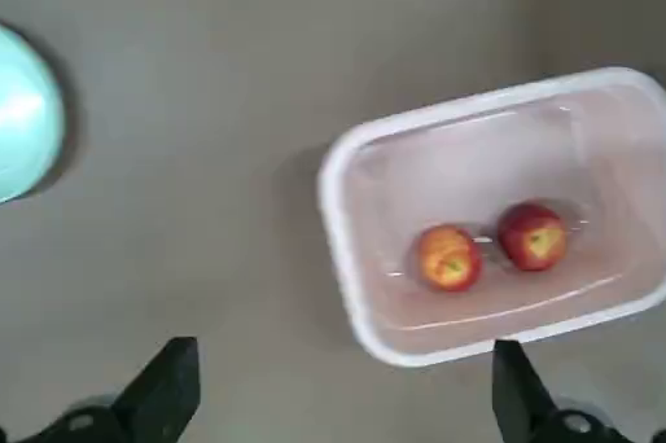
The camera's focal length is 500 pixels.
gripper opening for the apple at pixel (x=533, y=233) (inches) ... 2.9
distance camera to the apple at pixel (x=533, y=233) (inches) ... 21.0
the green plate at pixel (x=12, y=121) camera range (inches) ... 21.0
